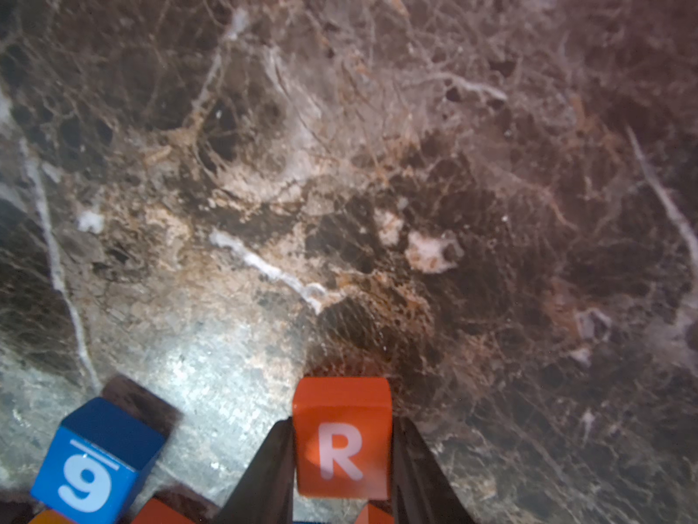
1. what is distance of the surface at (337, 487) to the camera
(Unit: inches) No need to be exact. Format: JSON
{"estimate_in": 3}
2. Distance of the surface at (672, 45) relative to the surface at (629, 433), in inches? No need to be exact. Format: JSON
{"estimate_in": 4}
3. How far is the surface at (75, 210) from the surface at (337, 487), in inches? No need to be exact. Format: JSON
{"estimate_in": 5}
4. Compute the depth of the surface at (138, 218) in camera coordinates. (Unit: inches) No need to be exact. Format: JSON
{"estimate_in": 4}
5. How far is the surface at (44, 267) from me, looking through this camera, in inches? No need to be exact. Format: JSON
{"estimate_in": 4}
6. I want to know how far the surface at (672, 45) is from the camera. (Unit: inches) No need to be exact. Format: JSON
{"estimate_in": 3}
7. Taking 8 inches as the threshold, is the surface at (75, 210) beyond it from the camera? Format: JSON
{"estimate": false}
